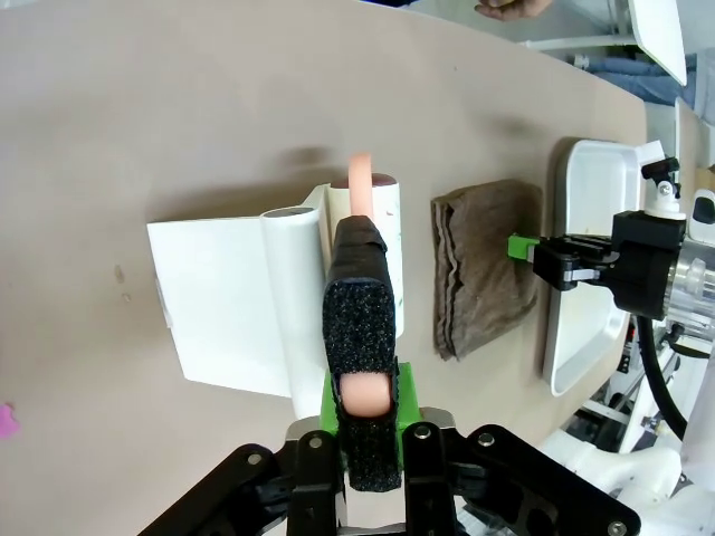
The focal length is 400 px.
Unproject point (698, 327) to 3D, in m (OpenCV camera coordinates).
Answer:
(0.239, 0.028, 0.219)

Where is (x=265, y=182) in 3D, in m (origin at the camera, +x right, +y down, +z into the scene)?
(-0.063, -0.067, 0.243)

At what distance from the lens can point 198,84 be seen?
7.90 inches

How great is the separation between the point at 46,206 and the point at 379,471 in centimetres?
21.1

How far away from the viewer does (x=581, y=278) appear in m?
0.286

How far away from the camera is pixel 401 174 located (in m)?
0.306

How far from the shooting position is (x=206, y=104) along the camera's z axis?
0.208 m

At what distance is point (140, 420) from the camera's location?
0.751 feet

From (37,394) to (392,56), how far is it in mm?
340

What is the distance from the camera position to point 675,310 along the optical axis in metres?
0.230

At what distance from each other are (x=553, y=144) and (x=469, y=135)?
16.1 cm

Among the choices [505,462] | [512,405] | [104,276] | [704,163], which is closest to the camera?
[505,462]

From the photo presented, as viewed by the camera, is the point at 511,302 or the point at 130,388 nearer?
the point at 130,388

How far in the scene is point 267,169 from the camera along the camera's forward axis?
0.794 feet

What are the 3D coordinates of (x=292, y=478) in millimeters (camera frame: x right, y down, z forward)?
(-19, 49, 96)

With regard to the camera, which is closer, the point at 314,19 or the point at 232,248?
the point at 232,248

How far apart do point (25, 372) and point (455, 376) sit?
1.256ft

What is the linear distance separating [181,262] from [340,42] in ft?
0.596

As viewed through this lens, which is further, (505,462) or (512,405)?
(512,405)

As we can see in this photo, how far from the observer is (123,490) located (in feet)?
0.748

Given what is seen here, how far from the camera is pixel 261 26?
0.692 ft

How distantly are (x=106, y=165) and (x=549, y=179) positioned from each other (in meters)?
0.446

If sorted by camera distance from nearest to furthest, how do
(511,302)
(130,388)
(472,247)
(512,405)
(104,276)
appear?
(104,276) → (130,388) → (472,247) → (511,302) → (512,405)
